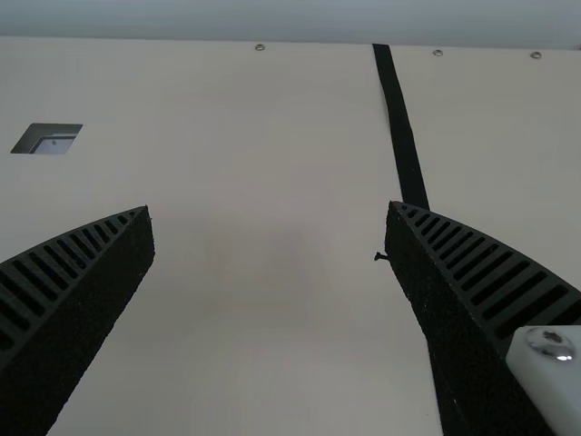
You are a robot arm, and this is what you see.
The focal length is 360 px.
How big is the depth gap between the black strip seen at 406,146 and point 158,401? 147 mm
I need the depth offset of point 254,254 relative to point 329,368, please. 54 mm
Would you say point 404,331 lies more than 400 mm from where the camera is? Reply YES or NO. NO
Which one is closer to the lens, point 283,243 or point 343,330, in this image? point 343,330
